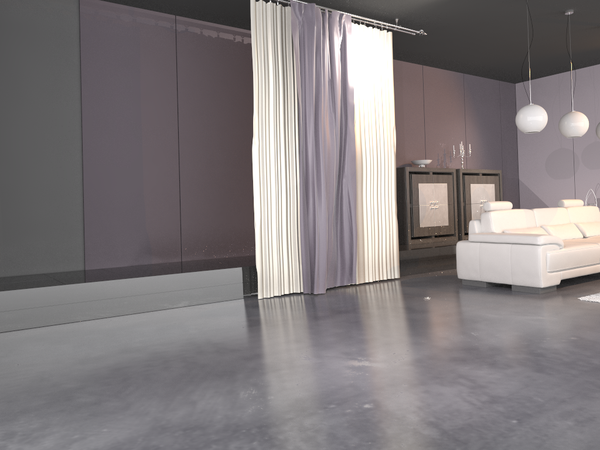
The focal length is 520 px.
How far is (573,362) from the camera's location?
269 cm

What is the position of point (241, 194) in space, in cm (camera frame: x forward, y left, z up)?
(611, 69, 6)

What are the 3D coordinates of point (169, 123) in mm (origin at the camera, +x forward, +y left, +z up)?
(5621, 1418, 823)

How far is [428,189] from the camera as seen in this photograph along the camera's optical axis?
7.38m

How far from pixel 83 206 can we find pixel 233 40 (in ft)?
8.42

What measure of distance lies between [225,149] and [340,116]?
1.46 meters

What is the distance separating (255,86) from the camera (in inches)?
193

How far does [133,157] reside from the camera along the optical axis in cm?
539

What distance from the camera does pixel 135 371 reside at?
2.76 metres

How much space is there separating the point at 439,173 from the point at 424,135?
0.65m

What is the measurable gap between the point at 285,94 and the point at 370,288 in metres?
2.14

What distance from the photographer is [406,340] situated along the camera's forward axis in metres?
3.22

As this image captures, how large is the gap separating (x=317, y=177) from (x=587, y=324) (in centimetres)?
263

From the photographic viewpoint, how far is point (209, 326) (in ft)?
12.4

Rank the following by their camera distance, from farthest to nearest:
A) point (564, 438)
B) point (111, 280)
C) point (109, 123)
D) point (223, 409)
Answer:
1. point (109, 123)
2. point (111, 280)
3. point (223, 409)
4. point (564, 438)

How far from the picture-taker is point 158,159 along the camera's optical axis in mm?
5540

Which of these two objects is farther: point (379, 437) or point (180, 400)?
point (180, 400)

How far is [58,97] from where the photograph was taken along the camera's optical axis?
5006mm

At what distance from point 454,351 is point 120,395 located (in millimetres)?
1801

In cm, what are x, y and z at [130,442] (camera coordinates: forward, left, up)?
(190, 62, -89)

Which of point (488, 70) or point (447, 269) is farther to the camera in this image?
point (488, 70)

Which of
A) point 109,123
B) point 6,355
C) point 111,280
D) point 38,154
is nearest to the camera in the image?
point 6,355

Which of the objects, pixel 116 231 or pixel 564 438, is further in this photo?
pixel 116 231
